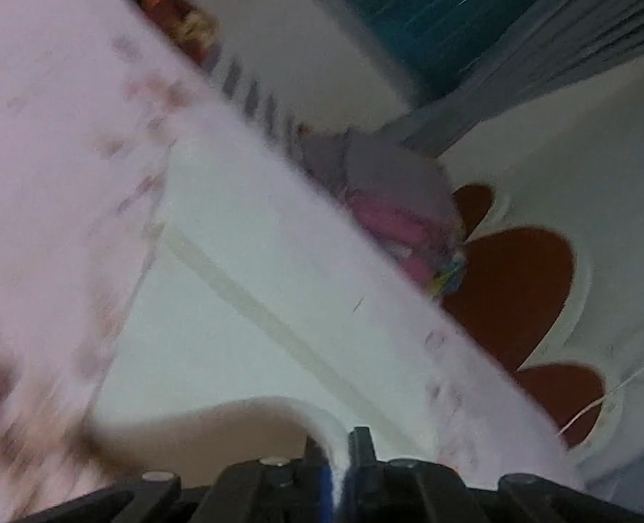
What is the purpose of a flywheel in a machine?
A flywheel stores rotational energy and helps to keep the speed of the machine steady.
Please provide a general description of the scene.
The photo shows a tilted, dim view of an indoor room, with a pale patterned surface and a whitish piece of material lying on it in front of a dark gripper. In the background are a pile of grey and pink fabric, a grey drape beside a teal area, and a light wall with reddish-brown rounded shapes edged in white.
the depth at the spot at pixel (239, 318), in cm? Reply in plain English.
39.6 centimetres.
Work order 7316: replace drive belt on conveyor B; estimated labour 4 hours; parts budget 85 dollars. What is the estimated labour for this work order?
The estimated labour is 4 hours.
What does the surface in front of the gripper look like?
It is a pale pinkish-white surface with a faded, darker floral-like pattern.
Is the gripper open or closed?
Only part of the dark gripper is visible at the bottom edge, and the photo does not show clearly whether it is open or closed.
